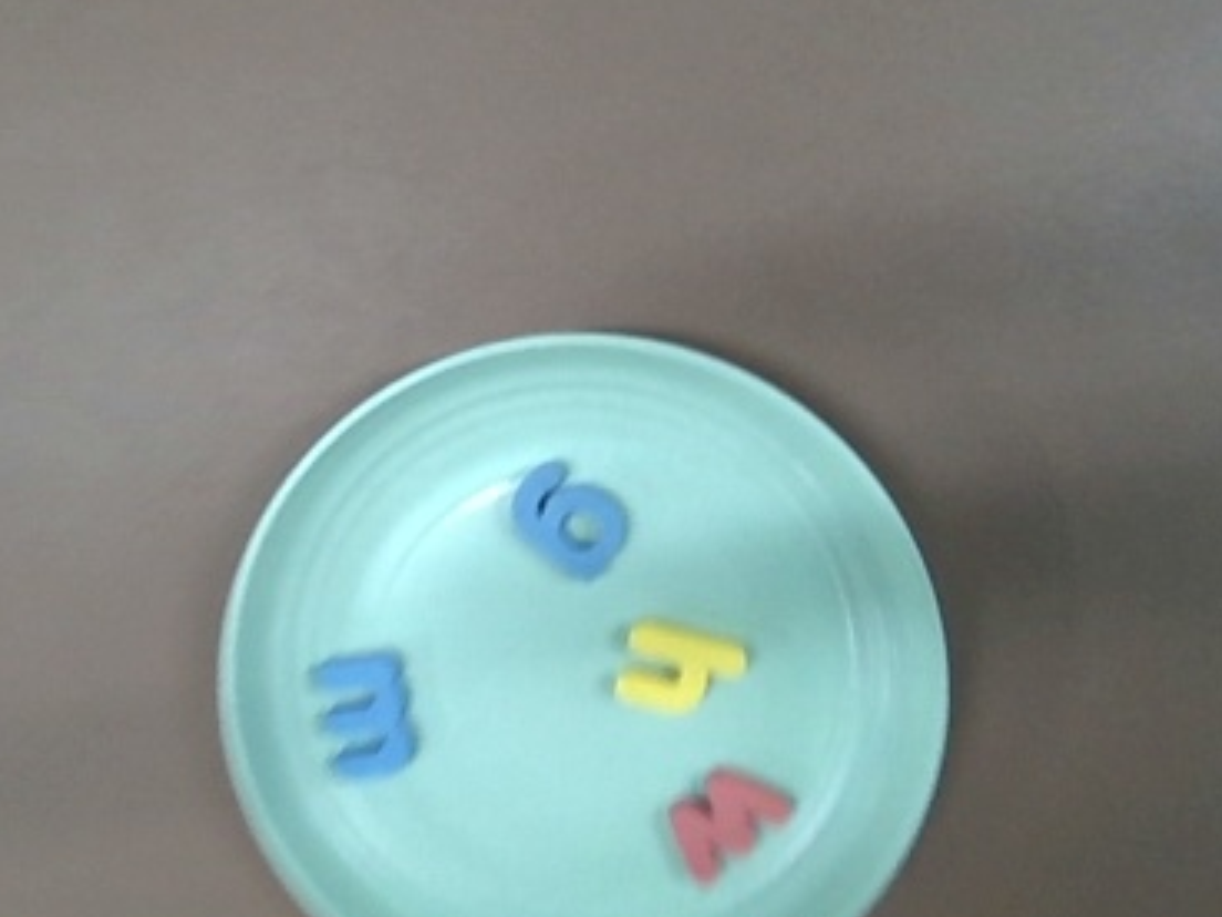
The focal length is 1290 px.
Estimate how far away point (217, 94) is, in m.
0.366
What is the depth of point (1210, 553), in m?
0.354
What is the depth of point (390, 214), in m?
0.366
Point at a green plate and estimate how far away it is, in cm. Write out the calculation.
Location: (546, 852)
Edge pixels: (220, 686), (944, 686)
Size in pixels = 944 - 220 = 724 px
True size ≈ 19.9 cm
Depth = focal length · true size / size in pixels = 1290 · 19.9 / 724 = 35.5 cm
